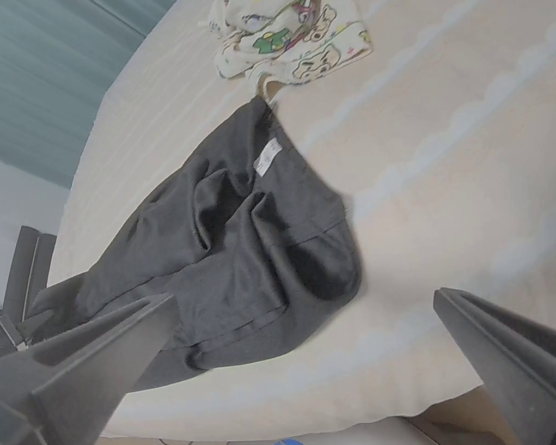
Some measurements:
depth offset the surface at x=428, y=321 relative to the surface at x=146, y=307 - 4.5 cm
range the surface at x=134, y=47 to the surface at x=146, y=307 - 188.9 cm
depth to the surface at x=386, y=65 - 18.2 cm
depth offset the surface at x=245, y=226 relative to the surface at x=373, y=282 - 4.4 cm
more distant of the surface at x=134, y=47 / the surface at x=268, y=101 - the surface at x=134, y=47
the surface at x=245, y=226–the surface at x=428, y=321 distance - 12.8 cm
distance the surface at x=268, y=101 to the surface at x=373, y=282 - 20.0 cm
